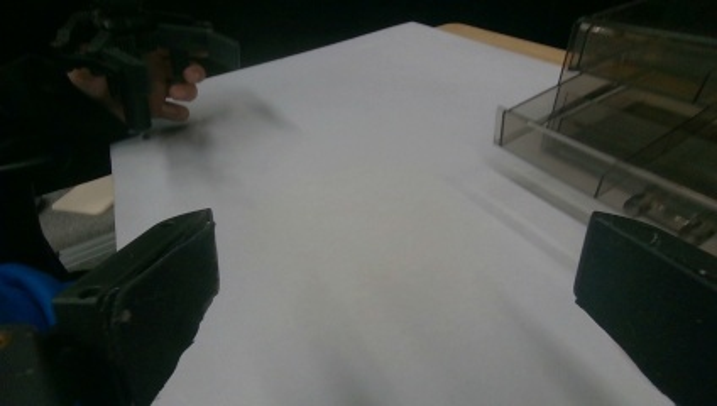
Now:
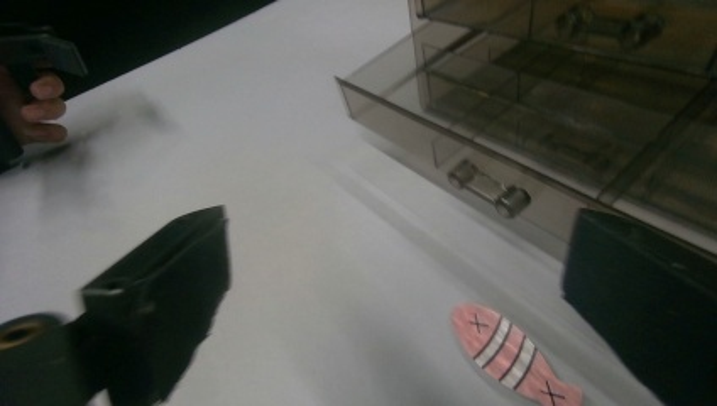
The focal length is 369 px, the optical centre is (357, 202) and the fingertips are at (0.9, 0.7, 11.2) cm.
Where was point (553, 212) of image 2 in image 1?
out of view
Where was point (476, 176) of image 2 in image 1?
[653, 207]
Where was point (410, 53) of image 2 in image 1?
[551, 99]
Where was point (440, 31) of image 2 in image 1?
[585, 82]
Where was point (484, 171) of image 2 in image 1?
[663, 202]
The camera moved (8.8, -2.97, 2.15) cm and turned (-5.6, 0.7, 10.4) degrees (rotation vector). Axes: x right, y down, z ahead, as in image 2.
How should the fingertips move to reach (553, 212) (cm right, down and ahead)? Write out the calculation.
Match in image 1: out of view, so can't triangulate
Depth by eye: about 13.8 cm
Right of the camera = (x - centre x) * depth / focal length = (553 - 357) * 13.8 / 369 = 7.3 cm
Down from the camera = (y - centre y) * depth / focal length = (212 - 202) * 13.8 / 369 = 0.4 cm
From the fingertips = (right, down, depth) - fingertips = (7.3, 0.4, 13.8) - (0.9, 0.7, 11.2) = (6.4, -0.3, 2.6) cm
Between the fingers? no
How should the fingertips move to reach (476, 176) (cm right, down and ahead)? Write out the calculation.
Match in image 1: (653, 207)
Lens distortion: small
With the camera's turn undone = (653, 207) rotated by (5.6, -0.7, -10.4) degrees = (642, 118)
Parallax in x = 642 - 476 = 166 px
Pixels from centre = 642 - 357 = 285 px
Depth = (focal length * move right - pixels from centre * move ahead) / parallax = (369 * 8.8 - 285 * 2.15) / 166 = (3247.2 - 612.75) / 166 = 2634.45 / 166 = 15.9 cm
Right of the camera = (x - centre x) * depth / focal length = (476 - 357) * 15.9 / 369 = 5.1 cm
Down from the camera = (y - centre y) * depth / focal length = (176 - 202) * 15.9 / 369 = -1.1 cm
From the fingertips = (right, down, depth) - fingertips = (5.1, -1.1, 15.9) - (0.9, 0.7, 11.2) = (4.2, -1.8, 4.7) cm
Between the fingers? no
